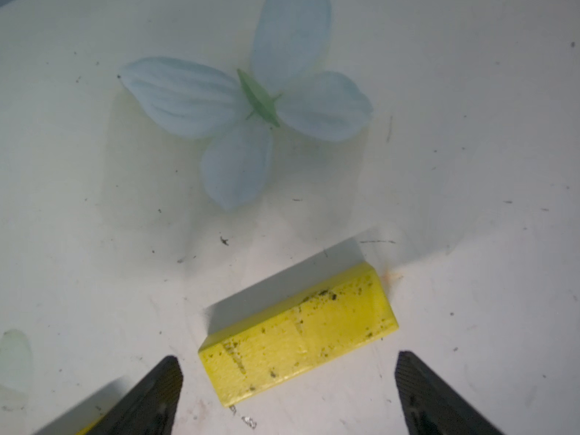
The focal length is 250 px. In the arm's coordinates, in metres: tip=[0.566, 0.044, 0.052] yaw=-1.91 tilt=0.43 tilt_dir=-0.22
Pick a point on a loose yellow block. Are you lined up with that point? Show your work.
Loose yellow block: pixel (298, 336)
Spot straight below the gripper: (286, 336)
Error right in the image: about 0.005 m
Error up in the image: about 0.000 m
Image right, in the arm's axes = (cos(yaw), sin(yaw)) = (cos(-1.91), sin(-1.91)) = (-0.333, -0.943)
Image up, in the arm's axes = (-sin(yaw), cos(yaw)) = (0.943, -0.333)
Move = error right * image right + error up * image up = 0.005 * (-0.333, -0.943) + 0.000 * (0.943, -0.333) = (-0.002, -0.005) m
Goal = tip + move = (0.566, 0.044) + (-0.002, -0.005) = (0.564, 0.039) m
Length of the move = sqrt((-0.002)^2 + (-0.005)^2) = 0.005 m
Lined up (within 0.02 m)? 0.005 < 0.02, so yes
